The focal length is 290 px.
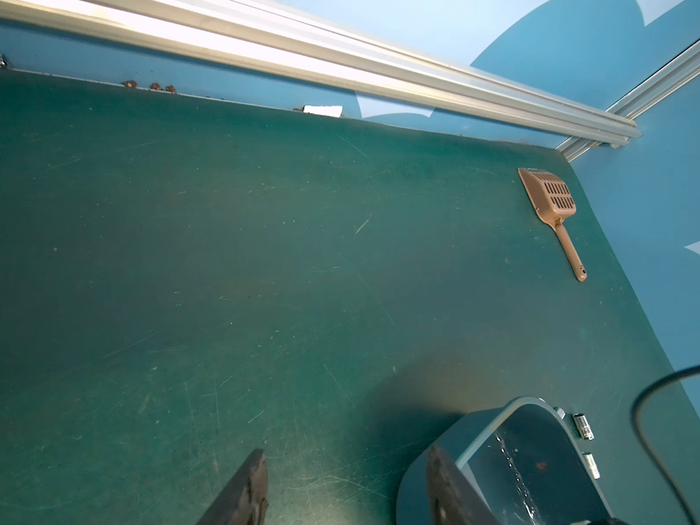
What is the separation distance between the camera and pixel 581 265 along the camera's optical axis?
1.480ft

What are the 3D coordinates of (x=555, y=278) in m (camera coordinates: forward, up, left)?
(0.418, -0.022, -0.293)

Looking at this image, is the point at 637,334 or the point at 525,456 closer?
the point at 525,456

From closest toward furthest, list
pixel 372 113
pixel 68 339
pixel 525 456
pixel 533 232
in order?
pixel 68 339 → pixel 525 456 → pixel 372 113 → pixel 533 232

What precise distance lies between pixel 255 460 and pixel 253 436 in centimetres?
12.6

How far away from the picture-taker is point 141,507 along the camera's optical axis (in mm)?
157

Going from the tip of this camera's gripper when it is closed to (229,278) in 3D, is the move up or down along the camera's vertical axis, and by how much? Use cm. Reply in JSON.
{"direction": "up", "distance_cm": 4.2}

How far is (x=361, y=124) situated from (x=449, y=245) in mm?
168

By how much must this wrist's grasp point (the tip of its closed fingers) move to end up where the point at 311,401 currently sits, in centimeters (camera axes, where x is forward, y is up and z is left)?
(12.2, -4.4, 2.8)

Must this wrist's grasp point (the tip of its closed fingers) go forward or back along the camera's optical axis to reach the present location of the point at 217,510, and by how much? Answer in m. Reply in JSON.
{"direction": "back", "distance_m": 0.029}

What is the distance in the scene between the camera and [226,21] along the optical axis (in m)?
0.214

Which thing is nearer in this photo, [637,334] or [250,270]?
[250,270]

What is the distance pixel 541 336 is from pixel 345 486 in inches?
11.58

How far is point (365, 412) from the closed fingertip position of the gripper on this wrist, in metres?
0.149

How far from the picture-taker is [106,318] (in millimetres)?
181

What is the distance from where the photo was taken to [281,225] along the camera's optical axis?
0.257m

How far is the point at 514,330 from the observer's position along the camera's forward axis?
0.343 metres

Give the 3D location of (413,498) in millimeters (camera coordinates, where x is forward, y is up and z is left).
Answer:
(206, -158, -46)

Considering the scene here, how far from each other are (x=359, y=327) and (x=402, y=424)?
82 mm

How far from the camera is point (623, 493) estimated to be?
0.335 metres

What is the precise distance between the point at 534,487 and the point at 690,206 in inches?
21.79

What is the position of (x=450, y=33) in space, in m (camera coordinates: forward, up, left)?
(0.323, 0.231, -0.108)

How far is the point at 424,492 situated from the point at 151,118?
338 millimetres

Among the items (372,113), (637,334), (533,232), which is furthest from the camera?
(637,334)

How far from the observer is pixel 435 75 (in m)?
0.311

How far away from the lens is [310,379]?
22.1 centimetres
